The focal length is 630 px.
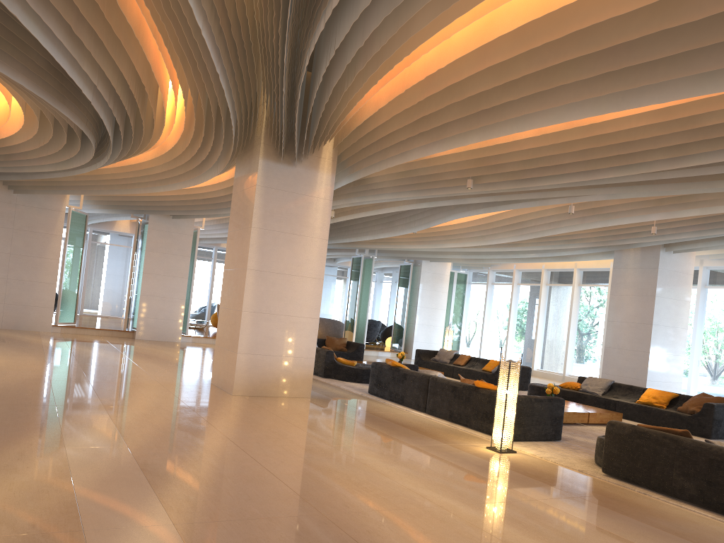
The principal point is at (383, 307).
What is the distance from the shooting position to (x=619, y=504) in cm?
546

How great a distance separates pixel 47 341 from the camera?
46.9ft

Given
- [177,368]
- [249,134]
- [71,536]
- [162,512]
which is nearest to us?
[71,536]

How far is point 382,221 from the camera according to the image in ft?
52.2

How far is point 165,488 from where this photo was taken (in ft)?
14.8

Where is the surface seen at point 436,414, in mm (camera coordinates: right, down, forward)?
(773, 1565, 9171)

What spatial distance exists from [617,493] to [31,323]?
51.6 ft

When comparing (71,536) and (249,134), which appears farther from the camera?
(249,134)

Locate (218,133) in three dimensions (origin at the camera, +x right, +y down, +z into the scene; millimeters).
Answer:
(-2656, -2798, 10100)

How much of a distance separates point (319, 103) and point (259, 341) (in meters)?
3.61

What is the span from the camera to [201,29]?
4.98 m

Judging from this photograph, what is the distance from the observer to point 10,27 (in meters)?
6.26

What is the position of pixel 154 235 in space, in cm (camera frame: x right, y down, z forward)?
(-646, -205, 1768)

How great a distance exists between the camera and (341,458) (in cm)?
603

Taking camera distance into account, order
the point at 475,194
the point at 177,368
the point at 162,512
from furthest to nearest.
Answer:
the point at 177,368 → the point at 475,194 → the point at 162,512

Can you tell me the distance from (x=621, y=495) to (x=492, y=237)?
33.7ft

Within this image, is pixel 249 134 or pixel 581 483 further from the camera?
pixel 249 134

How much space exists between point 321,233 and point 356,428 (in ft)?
11.3

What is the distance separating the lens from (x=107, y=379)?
31.1 feet

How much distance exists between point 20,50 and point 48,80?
70 centimetres

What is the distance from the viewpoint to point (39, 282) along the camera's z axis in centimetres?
1658

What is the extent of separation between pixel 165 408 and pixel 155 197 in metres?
10.2

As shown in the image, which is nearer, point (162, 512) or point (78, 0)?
point (162, 512)
